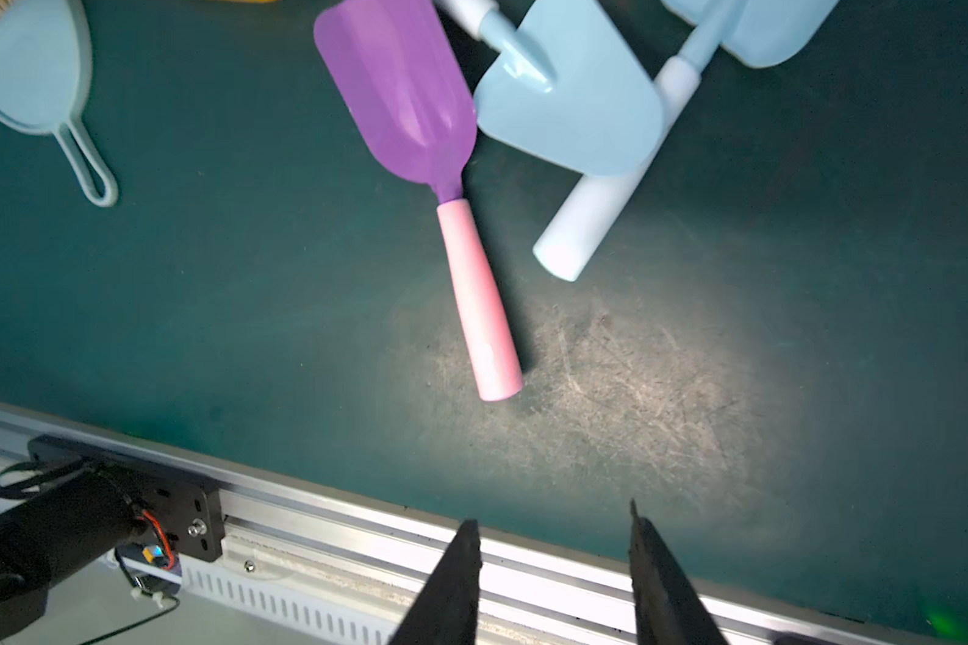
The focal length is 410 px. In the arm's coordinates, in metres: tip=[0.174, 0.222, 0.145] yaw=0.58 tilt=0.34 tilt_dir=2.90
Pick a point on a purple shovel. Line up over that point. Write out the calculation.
Purple shovel: at (382, 41)
Going straight down, the gripper lands at: (607, 364)
Error right in the picture ≈ -0.112 m
Error up in the picture ≈ 0.150 m
Picture right, in the arm's axes = (cos(yaw), sin(yaw)) = (cos(0.58), sin(0.58)) = (0.836, 0.548)
Picture up, in the arm's axes = (-sin(yaw), cos(yaw)) = (-0.548, 0.836)
Move = error right × picture right + error up × picture up = -0.112 × (0.836, 0.548) + 0.150 × (-0.548, 0.836) = (-0.176, 0.064) m
Goal = tip + move = (0.174, 0.222) + (-0.176, 0.064) = (-0.002, 0.286) m
Distance to move = √((-0.176)² + 0.064²) = 0.187 m
Lined up before moving (within 0.02 m)? 0.187 ≥ 0.02, so no
